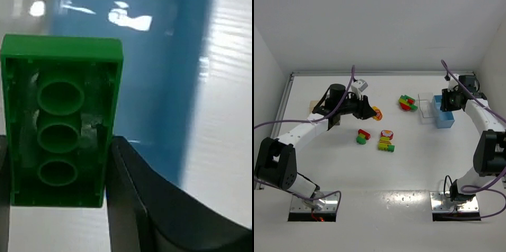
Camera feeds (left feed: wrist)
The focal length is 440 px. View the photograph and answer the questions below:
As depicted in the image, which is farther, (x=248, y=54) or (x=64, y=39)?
(x=248, y=54)

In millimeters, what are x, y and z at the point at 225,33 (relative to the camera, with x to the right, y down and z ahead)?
(60, -57, 274)

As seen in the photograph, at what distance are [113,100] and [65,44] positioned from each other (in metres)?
0.020

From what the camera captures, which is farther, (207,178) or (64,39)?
(207,178)

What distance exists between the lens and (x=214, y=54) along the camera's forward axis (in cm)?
27.6

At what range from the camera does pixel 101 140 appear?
0.436ft

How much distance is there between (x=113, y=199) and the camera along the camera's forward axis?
0.126m

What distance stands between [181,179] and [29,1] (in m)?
0.135

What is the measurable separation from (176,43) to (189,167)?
8.2 centimetres

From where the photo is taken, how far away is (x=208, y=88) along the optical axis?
11.10 inches

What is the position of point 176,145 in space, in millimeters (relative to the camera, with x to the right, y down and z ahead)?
(25, 9, 234)

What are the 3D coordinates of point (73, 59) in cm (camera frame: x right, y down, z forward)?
(-1.3, -1.7, 11.1)

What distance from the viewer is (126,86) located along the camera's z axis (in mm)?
274

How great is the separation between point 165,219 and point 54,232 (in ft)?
0.761

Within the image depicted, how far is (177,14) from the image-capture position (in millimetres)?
263

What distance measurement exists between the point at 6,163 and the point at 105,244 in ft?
0.652

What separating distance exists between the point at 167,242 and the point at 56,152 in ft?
0.229

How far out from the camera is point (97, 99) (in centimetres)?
12.5

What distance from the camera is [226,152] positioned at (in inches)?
11.59

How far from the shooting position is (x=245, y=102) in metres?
0.287
